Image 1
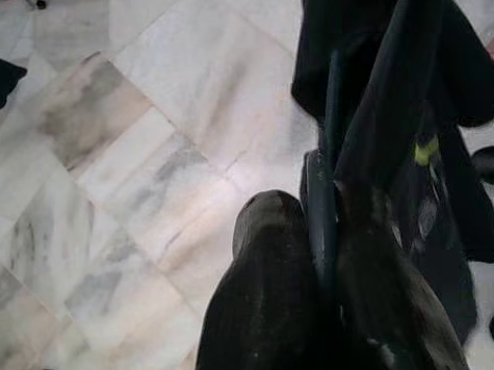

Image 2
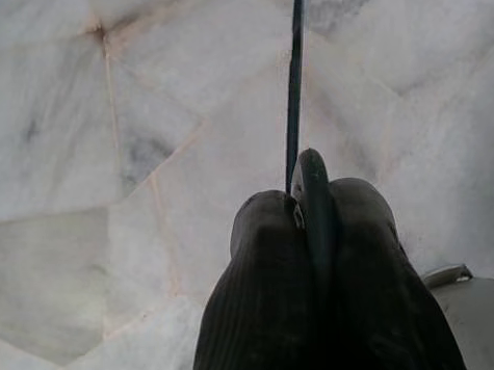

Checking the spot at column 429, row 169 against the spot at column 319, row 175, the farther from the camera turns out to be the spot at column 429, row 169.
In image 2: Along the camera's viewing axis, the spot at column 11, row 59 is 0.838 metres out.
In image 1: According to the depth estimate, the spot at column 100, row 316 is 1.102 metres from the camera.
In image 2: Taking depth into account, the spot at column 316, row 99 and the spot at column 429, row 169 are 0.214 metres apart.
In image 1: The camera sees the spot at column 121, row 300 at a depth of 1.080 metres.
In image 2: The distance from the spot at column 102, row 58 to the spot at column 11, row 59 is 0.199 metres.
